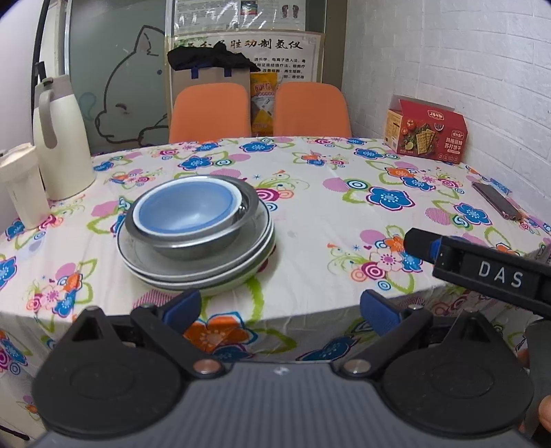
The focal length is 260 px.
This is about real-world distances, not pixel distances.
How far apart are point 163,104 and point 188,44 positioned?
42.3cm

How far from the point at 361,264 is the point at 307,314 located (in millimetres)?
94

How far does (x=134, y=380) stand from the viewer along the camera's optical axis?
1.85 inches

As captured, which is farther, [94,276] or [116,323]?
[94,276]

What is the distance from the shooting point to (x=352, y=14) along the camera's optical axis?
109.2 cm

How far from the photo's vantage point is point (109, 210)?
35.6 centimetres

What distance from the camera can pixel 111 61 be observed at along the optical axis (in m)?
1.102

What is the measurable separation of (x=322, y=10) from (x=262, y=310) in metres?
1.707

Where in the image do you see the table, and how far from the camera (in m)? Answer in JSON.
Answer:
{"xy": [309, 193], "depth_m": 0.417}

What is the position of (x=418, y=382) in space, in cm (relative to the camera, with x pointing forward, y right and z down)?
(4.8, 3.3, 3.8)

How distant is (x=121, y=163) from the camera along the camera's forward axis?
1.776ft

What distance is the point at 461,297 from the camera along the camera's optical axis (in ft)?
0.869

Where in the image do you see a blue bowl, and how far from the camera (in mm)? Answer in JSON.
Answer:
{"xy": [185, 210], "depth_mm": 279}

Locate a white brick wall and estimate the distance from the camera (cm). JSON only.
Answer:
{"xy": [464, 52], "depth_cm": 50.3}

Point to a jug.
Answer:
(58, 138)

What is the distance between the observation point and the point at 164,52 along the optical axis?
1.170 meters

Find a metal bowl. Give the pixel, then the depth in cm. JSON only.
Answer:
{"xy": [203, 241], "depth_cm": 21.3}

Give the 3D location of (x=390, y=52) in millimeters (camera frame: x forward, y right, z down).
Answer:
(884, 480, -801)

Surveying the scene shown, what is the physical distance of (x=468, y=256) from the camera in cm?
8.9

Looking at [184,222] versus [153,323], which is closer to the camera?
[153,323]

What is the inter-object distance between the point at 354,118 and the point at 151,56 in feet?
4.331

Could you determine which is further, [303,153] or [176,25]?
[176,25]
